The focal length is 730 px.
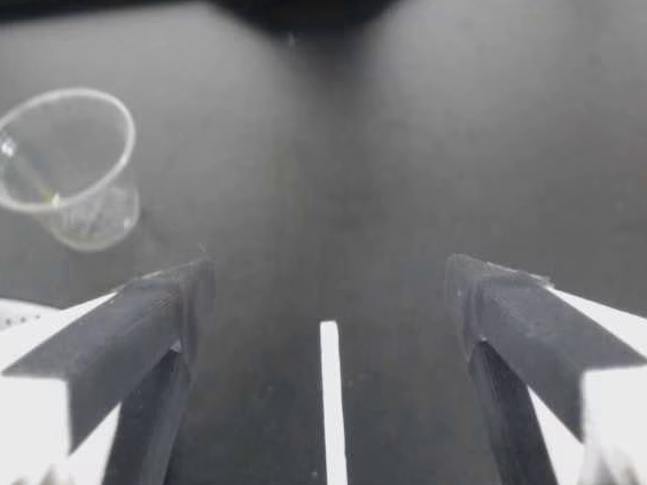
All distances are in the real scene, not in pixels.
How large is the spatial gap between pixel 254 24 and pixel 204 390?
0.31m

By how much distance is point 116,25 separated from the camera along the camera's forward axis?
0.60m

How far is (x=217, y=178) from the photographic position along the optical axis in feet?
1.64

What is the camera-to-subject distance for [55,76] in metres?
0.57

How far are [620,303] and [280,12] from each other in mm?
347

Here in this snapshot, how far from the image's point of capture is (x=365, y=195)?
0.48 meters

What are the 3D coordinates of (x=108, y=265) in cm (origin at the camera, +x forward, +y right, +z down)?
(47.0, -13.8, 1.5)

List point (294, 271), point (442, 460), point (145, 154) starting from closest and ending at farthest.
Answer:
1. point (442, 460)
2. point (294, 271)
3. point (145, 154)

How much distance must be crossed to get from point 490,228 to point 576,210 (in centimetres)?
5.6

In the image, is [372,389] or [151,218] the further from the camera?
[151,218]

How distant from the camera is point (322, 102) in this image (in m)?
0.53

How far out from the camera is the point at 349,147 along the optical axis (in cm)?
50.5

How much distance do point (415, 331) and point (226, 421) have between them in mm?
118

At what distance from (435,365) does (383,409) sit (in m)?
0.04

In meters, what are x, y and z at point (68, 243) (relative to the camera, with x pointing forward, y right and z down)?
(0.479, -0.166, 0.001)

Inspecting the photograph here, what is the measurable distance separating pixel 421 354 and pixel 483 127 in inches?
6.98

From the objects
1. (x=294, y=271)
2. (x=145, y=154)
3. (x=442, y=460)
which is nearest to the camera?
(x=442, y=460)

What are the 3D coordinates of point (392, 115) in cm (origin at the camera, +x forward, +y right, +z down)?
(51.8, 4.9, -9.0)

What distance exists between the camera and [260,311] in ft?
1.44

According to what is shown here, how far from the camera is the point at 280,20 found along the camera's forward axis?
585 millimetres

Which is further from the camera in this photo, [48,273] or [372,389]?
[48,273]

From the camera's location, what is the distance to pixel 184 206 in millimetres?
490
